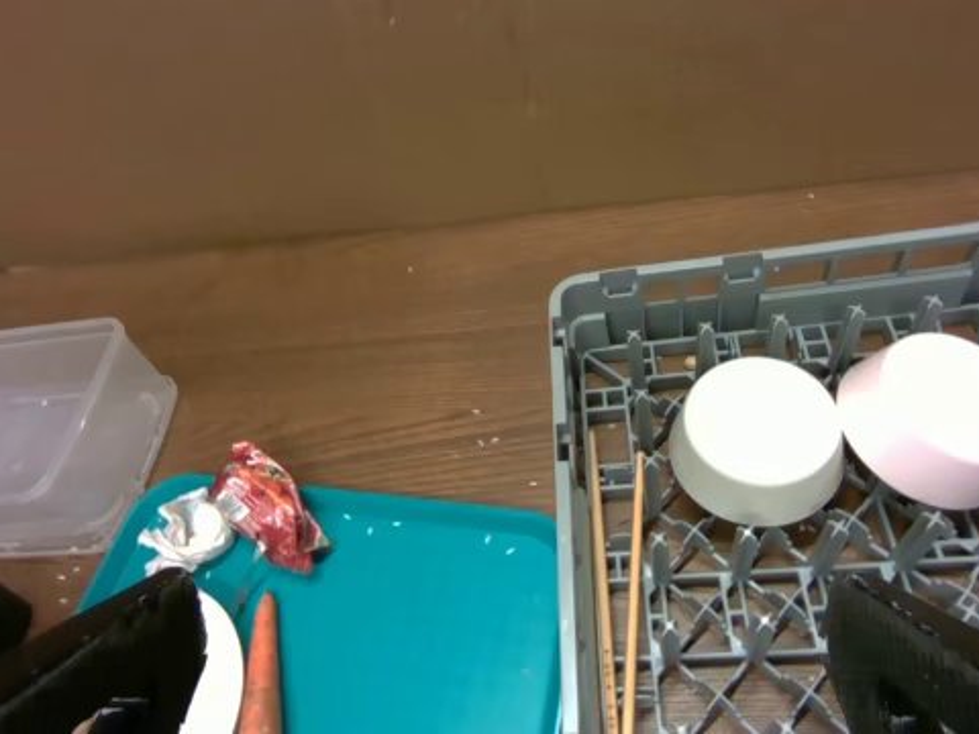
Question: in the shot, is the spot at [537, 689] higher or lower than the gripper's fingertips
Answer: lower

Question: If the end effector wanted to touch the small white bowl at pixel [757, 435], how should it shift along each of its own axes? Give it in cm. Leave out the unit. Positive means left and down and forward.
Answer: [-15.5, 14.7, 29.8]

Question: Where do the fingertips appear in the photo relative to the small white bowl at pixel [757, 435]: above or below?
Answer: below

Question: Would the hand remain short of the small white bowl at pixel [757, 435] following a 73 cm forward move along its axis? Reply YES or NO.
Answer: NO

